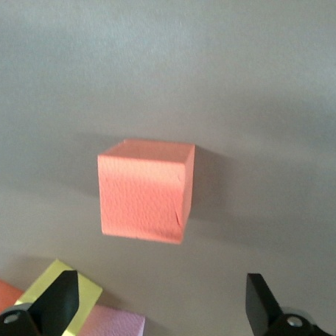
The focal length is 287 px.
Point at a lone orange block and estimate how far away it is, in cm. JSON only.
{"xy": [145, 190], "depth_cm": 19.4}
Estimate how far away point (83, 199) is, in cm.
27.4
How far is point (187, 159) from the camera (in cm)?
19.9
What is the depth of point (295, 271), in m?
0.27
